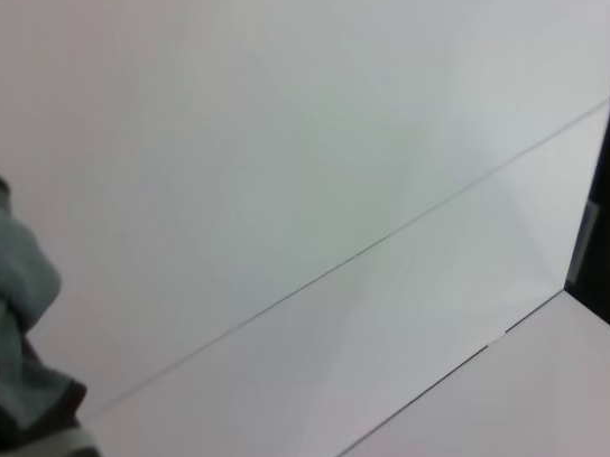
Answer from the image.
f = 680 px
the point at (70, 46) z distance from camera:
41.8 cm
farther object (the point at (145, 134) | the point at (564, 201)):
the point at (564, 201)
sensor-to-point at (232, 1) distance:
47.4 cm
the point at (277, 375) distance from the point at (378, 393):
24.1 cm
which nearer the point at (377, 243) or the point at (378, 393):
the point at (377, 243)
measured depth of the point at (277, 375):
77.5 cm
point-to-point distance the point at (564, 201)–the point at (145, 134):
71.5 cm
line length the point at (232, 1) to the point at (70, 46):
11.7 cm
